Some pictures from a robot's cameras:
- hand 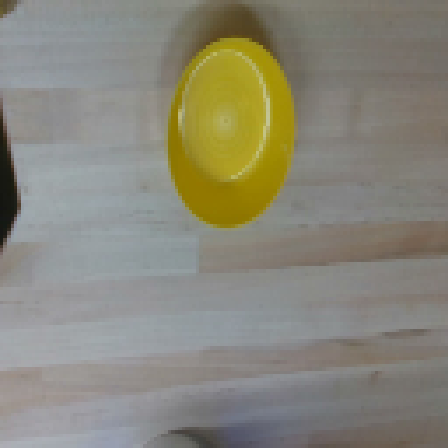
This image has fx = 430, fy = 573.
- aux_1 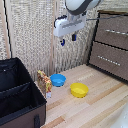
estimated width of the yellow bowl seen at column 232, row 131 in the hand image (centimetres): 11.1
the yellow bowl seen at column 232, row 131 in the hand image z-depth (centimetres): 41.0
